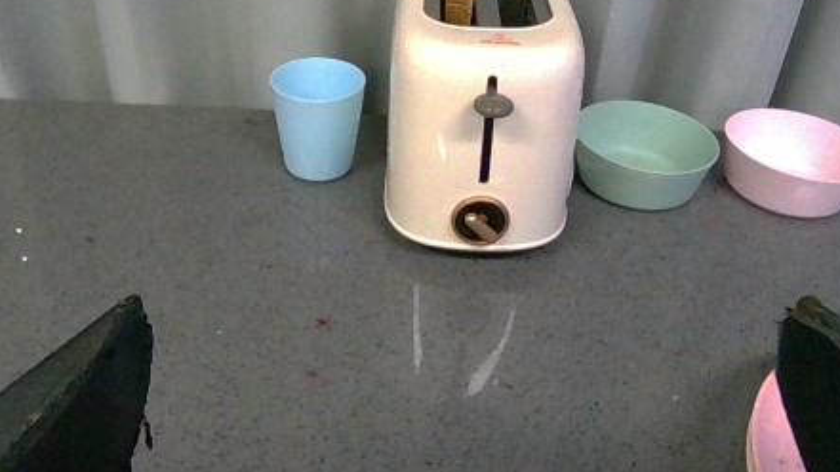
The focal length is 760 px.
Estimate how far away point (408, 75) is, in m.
0.499
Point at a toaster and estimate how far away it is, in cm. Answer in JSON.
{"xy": [484, 92], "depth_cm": 47.9}
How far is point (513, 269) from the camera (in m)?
0.553
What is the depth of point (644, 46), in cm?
70.6
